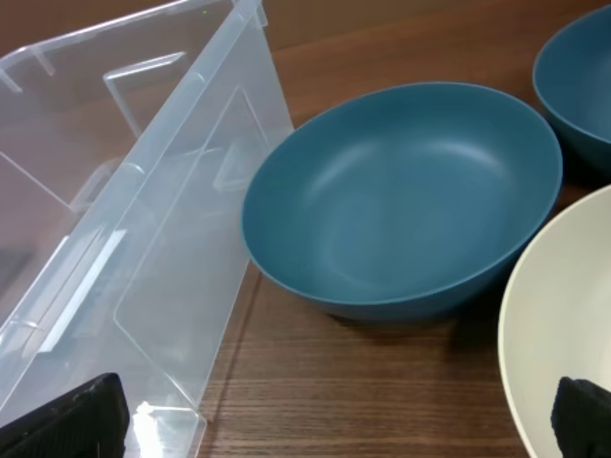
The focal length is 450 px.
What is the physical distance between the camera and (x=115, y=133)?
0.49 m

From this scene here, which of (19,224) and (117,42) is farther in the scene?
(19,224)

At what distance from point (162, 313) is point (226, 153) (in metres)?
0.12

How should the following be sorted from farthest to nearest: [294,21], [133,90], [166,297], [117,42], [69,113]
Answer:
[294,21] → [69,113] → [133,90] → [117,42] → [166,297]

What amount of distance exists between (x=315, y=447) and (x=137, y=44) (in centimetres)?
36.8

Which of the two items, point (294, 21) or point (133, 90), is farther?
point (294, 21)

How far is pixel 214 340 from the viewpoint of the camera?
11.38 inches

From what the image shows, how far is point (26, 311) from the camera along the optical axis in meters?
0.17

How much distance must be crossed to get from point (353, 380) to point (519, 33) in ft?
1.28

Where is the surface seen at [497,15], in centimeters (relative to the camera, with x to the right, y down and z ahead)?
(21.2, -23.6, 47.4)

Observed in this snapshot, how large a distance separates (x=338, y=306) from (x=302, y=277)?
6.8cm

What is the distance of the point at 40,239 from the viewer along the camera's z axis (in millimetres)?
472

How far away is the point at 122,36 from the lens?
1.360ft

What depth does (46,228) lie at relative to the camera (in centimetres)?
47.6

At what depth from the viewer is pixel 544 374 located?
7.40 inches

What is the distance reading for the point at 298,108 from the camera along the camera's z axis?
47.9 cm

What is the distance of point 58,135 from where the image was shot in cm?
48.3

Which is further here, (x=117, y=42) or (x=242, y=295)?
(x=117, y=42)

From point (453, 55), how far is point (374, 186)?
201mm

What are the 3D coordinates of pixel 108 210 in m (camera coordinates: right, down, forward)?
(-0.083, -0.008, 0.199)

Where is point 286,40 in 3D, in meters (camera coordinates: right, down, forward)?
(-0.023, -0.250, 0.600)

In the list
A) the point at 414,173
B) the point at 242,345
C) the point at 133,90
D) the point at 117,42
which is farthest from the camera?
the point at 133,90

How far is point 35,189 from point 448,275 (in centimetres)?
40.6
